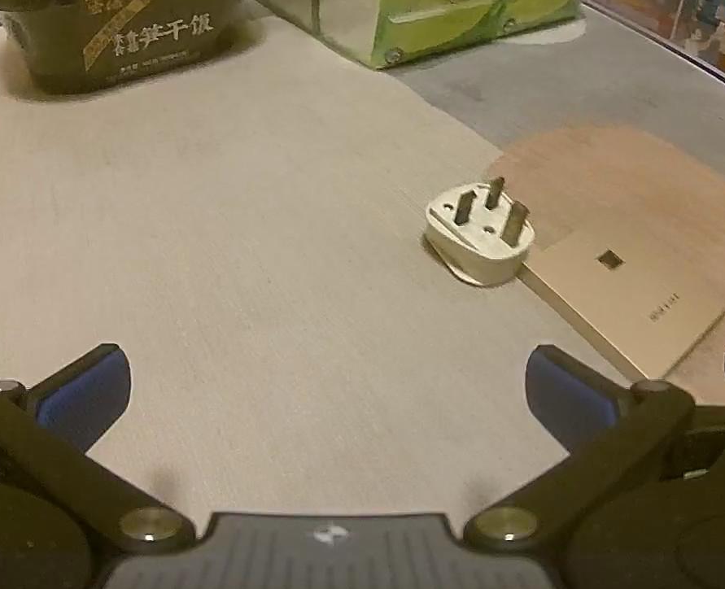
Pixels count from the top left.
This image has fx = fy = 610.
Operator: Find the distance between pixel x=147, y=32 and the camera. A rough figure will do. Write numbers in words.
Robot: fourteen inches
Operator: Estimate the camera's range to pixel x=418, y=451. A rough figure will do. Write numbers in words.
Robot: nine inches
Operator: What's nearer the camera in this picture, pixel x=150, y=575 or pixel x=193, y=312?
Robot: pixel x=150, y=575
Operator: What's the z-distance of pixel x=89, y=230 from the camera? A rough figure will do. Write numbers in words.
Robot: eleven inches
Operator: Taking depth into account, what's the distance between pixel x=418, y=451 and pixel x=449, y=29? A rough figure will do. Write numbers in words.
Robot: thirteen inches
